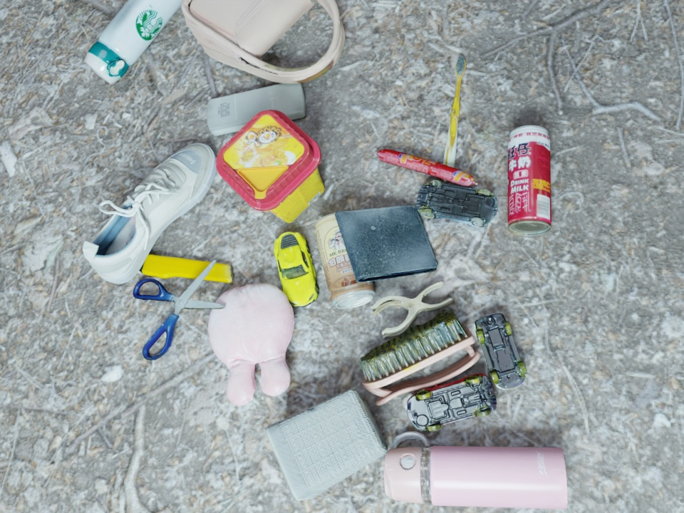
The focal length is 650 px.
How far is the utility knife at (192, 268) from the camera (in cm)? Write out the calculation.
Edges: (142, 265), (232, 275)
Physical size parallel to the image plane ≈ 12.7 cm
Apparent size = √((232 - 142)² + (275 - 265)²) = 91 px
Depth = focal length × physical size / apparent size = 650 × 12.7 / 91 = 90.7 cm
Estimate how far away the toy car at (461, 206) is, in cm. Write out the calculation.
Edges: (417, 196), (497, 209)
Physical size parallel to the image plane ≈ 10.6 cm
Apparent size = √((497 - 417)² + (209 - 196)²) = 81 px
Depth = focal length × physical size / apparent size = 650 × 10.6 / 81 = 85.1 cm
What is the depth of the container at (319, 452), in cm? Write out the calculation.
Edges: (280, 467), (375, 423)
Physical size parallel to the image plane ≈ 12.5 cm
Apparent size = √((375 - 280)² + (467 - 423)²) = 105 px
Depth = focal length × physical size / apparent size = 650 × 12.5 / 105 = 77.4 cm
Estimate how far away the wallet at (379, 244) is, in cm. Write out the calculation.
Edges: (345, 249), (428, 236)
Physical size parallel to the image plane ≈ 10.7 cm
Apparent size = √((428 - 345)² + (249 - 236)²) = 84 px
Depth = focal length × physical size / apparent size = 650 × 10.7 / 84 = 82.8 cm
